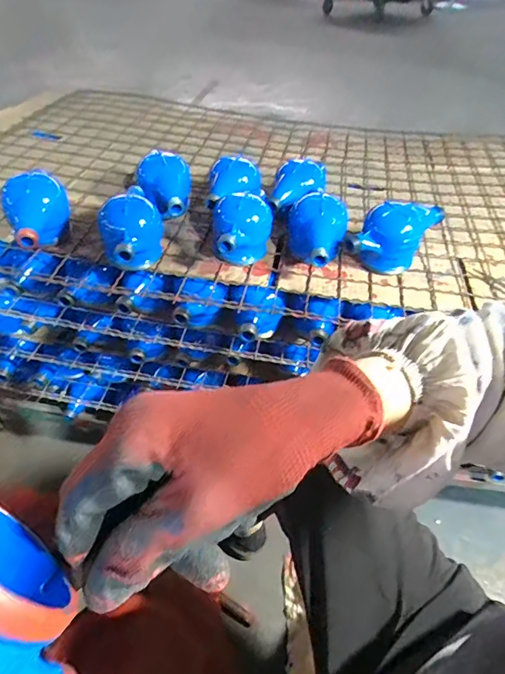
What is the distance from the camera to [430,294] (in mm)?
608

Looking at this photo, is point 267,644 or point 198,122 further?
point 198,122

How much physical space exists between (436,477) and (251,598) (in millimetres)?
599

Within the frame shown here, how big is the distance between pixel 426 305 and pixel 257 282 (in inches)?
9.25

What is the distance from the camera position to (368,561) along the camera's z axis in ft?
1.344

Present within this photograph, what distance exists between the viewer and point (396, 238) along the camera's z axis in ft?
1.977

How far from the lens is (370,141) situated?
100.6 centimetres

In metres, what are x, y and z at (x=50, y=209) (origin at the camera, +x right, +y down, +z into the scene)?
(-0.282, -0.177, 0.604)

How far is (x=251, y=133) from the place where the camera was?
964mm

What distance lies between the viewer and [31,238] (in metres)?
0.552

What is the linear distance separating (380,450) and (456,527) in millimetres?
706

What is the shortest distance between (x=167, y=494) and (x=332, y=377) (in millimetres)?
98

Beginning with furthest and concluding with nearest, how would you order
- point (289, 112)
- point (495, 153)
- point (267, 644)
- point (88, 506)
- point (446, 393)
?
1. point (289, 112)
2. point (495, 153)
3. point (267, 644)
4. point (446, 393)
5. point (88, 506)

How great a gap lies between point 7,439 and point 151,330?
1.689 feet

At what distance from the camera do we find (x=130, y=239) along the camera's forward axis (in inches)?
22.54

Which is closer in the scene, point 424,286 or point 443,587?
point 443,587

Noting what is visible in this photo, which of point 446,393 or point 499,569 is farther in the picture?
point 499,569

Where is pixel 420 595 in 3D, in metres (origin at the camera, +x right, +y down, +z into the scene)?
(0.153, 0.236, 0.396)

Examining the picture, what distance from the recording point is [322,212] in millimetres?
597

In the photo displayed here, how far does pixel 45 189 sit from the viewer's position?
0.590 metres

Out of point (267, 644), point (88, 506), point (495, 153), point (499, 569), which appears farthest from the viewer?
point (495, 153)

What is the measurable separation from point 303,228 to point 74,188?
414 mm

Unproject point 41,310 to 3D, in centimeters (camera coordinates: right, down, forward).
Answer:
(-34.0, -4.3, 70.1)
